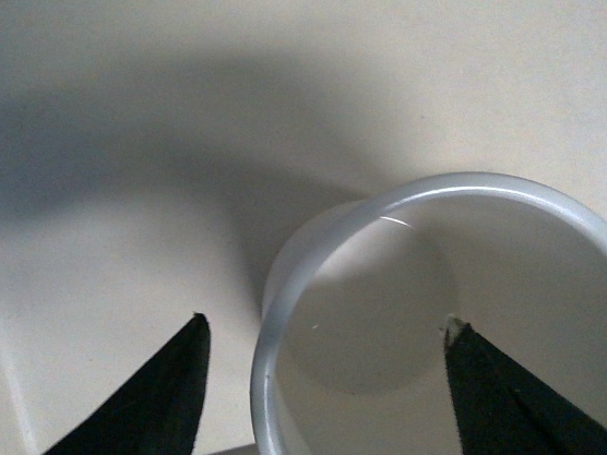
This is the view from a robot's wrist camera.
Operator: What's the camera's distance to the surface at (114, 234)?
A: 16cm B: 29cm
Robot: A: 16cm
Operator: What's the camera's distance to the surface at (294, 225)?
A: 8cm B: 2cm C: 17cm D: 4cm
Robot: C: 17cm
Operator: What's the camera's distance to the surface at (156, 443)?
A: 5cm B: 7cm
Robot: B: 7cm
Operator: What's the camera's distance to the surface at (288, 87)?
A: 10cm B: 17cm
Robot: B: 17cm
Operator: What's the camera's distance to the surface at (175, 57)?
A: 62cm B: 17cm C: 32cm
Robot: B: 17cm
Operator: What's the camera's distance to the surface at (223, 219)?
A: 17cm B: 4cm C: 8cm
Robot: A: 17cm
